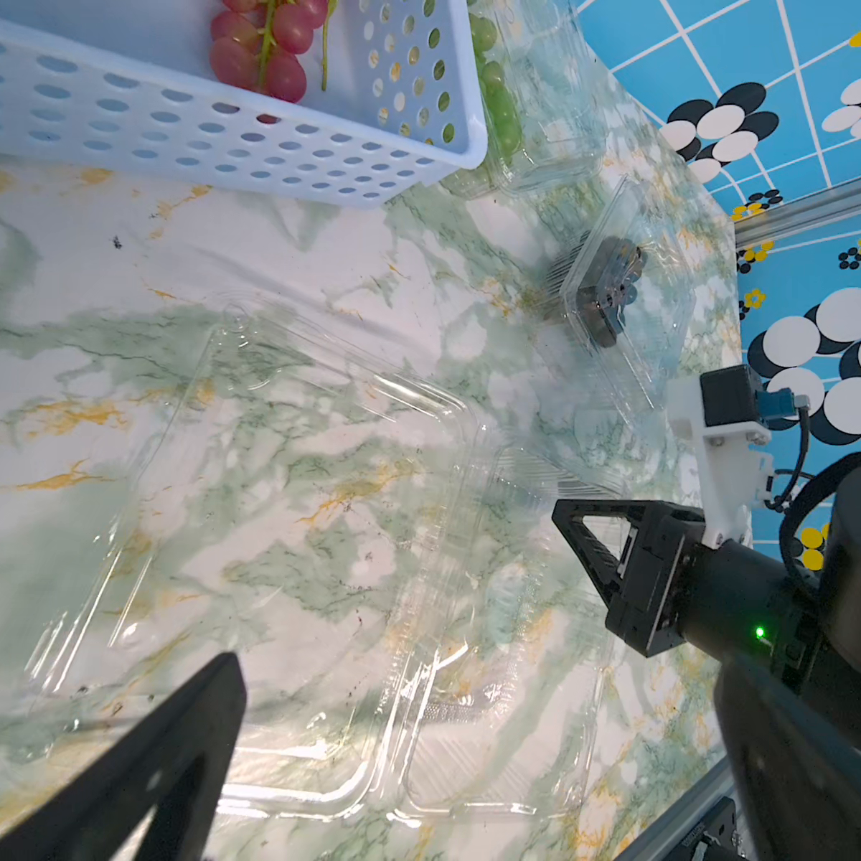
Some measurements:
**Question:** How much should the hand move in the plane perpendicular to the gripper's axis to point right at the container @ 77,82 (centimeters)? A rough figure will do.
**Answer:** 11 centimeters left, 10 centimeters up

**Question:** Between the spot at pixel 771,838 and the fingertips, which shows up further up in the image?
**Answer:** the fingertips

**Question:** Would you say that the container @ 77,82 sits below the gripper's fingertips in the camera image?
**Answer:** no

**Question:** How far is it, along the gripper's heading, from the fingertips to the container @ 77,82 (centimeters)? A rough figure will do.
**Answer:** 10 centimeters

